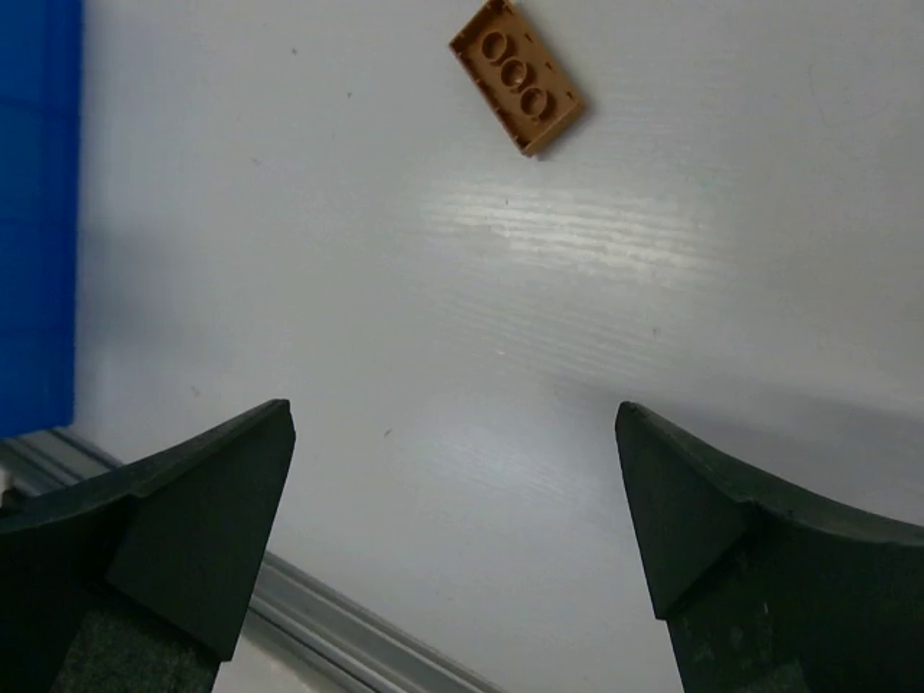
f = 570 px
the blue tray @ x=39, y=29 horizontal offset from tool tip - Left by 0.294 m.
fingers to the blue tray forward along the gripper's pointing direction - 0.328 m.
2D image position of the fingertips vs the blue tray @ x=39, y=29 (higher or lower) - Lower.
